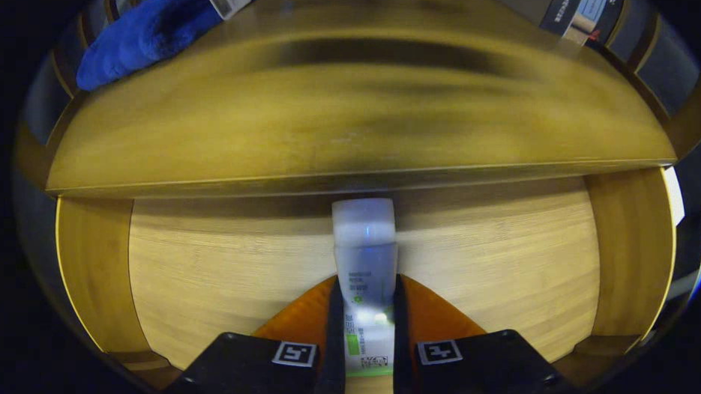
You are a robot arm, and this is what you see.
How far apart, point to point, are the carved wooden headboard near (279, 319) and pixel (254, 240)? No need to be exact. Not in view
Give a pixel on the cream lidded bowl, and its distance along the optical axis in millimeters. No cream lidded bowl in view
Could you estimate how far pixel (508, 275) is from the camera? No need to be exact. 150 mm
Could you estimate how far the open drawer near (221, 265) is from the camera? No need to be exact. 167 mm
